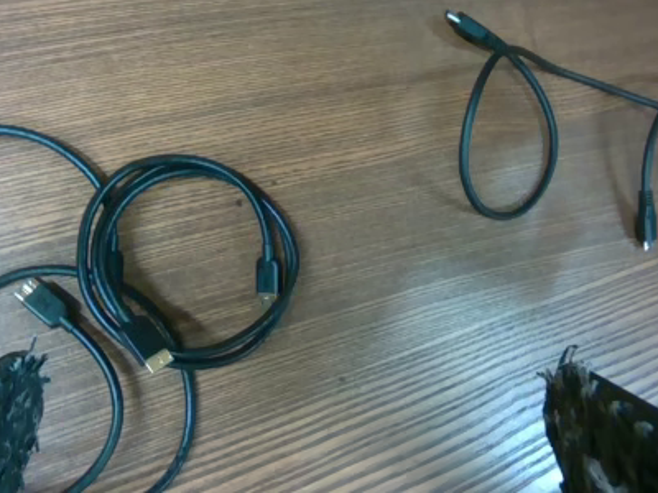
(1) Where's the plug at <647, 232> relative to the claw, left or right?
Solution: right
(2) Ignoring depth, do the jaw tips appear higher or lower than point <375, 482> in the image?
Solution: higher
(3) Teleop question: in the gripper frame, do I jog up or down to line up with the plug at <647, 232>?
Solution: down
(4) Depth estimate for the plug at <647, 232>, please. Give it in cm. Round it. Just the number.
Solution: 40
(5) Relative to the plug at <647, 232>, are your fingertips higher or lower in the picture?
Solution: lower
